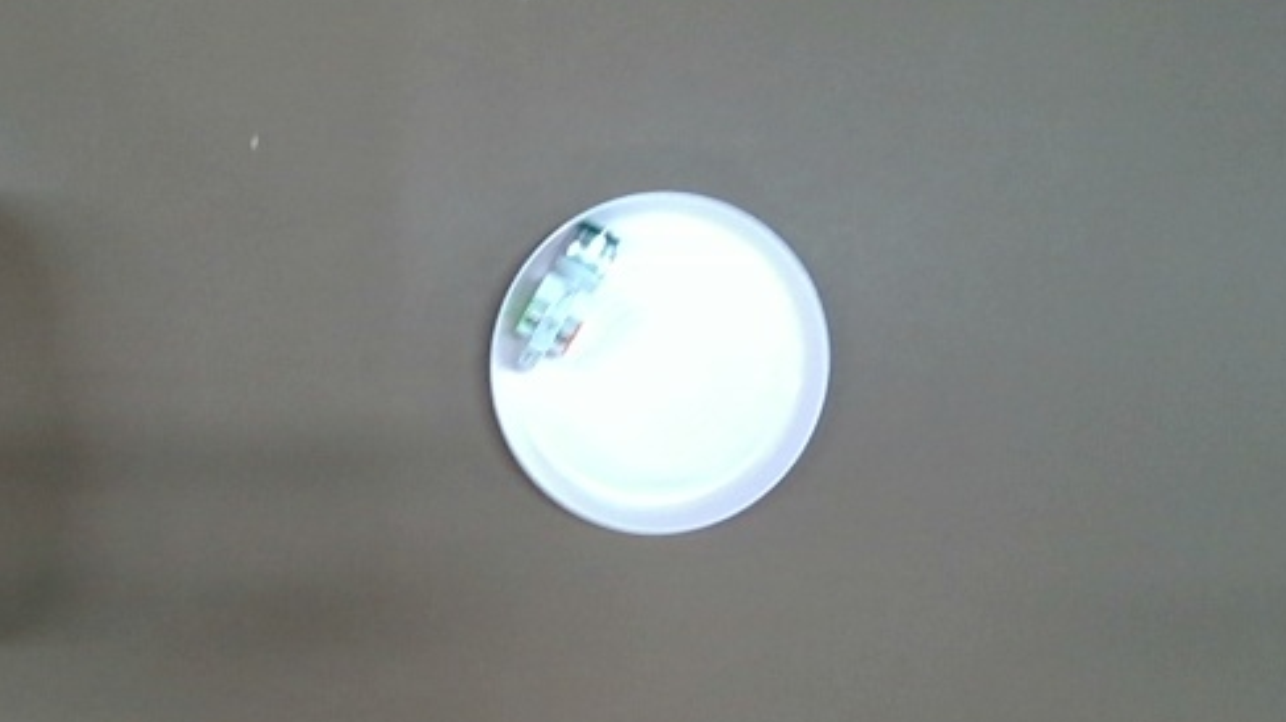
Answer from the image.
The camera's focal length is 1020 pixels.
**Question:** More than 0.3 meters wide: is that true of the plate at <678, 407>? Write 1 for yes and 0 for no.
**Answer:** 0

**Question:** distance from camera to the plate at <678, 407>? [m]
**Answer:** 0.574

